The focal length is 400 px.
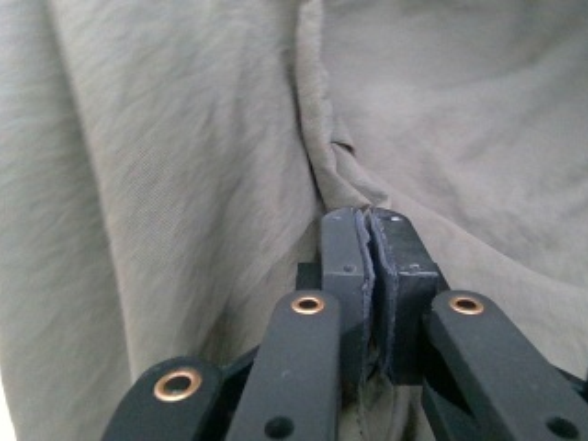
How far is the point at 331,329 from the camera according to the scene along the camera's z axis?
6.7 cm

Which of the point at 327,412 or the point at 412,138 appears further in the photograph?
the point at 412,138

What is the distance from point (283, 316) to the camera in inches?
2.80

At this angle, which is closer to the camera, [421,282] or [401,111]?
[421,282]

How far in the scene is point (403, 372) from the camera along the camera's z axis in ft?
0.268

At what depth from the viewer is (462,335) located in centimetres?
6.3

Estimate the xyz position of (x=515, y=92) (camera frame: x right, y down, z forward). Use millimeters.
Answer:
(104, -60, 178)

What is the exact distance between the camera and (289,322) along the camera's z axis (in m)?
0.070

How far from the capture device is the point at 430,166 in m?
0.169

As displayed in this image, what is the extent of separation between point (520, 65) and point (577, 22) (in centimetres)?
3.5

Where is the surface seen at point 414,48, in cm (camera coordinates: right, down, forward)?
(5.8, -8.2, 18.6)

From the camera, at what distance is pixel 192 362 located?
64 millimetres

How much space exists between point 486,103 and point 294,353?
0.537 ft

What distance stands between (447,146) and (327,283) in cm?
11.8

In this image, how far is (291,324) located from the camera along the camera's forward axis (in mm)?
69

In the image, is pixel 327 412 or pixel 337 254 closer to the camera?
pixel 327 412

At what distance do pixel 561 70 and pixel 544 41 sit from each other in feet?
0.054
